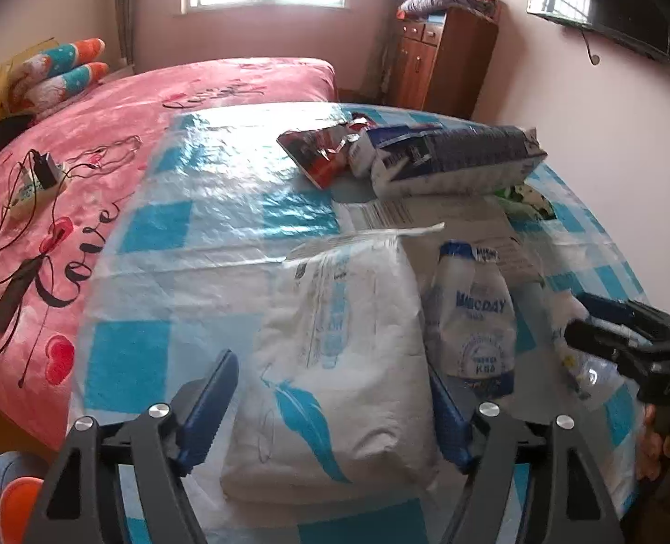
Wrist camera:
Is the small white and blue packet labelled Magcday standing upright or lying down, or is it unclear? It's unclear from this view.
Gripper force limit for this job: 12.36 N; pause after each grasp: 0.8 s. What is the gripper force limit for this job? 12.36 N
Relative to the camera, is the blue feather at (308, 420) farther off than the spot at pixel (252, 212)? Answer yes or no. no
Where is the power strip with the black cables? It is on the bed with the pink cover.
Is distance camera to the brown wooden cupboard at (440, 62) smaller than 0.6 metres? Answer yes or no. no
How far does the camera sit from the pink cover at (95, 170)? around 0.419 metres
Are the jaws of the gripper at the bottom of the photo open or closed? The gripper's jaws are open.
